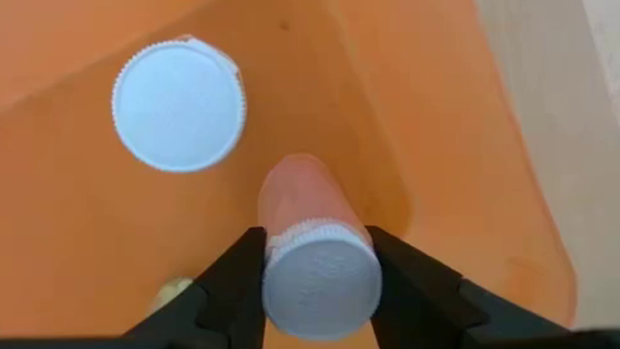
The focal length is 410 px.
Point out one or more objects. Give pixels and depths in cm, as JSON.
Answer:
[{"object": "medicine bottle", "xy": [302, 205], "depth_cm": 10.3}]

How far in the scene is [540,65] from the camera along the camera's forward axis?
0.158 metres

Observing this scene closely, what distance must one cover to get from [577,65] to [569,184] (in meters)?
0.045

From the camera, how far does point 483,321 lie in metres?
0.064

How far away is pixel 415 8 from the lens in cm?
14.9

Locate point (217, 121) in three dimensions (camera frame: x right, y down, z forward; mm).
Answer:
(-19, -11, 84)

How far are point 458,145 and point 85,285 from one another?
0.492 ft

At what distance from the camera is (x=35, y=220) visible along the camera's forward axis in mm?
143

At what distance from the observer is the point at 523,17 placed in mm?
154

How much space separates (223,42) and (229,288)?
97 mm

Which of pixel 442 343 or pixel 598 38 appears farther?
pixel 598 38

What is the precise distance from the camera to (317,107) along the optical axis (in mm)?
149

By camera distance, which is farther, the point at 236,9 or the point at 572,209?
the point at 572,209

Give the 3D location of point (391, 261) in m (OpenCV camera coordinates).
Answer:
(0.017, 0.018, 0.087)

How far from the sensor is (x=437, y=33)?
0.496 ft

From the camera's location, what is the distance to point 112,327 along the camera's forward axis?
154 mm

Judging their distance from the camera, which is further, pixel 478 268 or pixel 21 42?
pixel 478 268

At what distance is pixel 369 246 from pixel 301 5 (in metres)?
0.092
